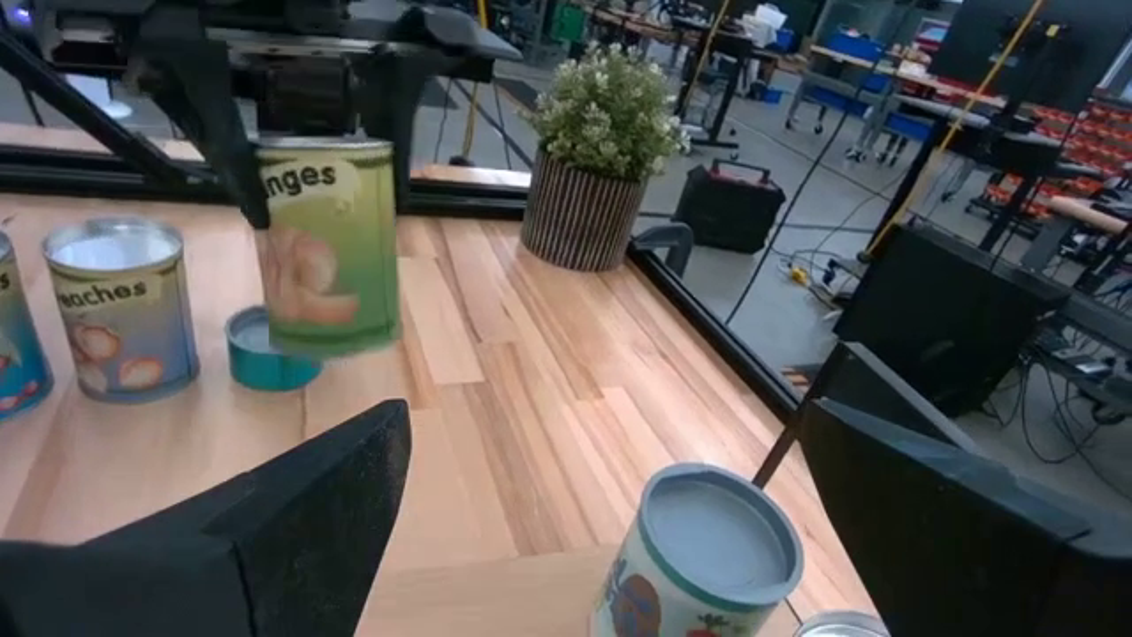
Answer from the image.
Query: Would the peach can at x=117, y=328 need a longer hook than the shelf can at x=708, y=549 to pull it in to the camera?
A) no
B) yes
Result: B
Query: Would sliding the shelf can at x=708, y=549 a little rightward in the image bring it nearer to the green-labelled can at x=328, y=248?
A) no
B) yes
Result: A
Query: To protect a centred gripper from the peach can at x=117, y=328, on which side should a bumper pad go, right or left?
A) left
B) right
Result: A
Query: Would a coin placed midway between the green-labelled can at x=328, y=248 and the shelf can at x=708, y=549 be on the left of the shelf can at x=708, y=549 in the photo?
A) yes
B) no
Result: A
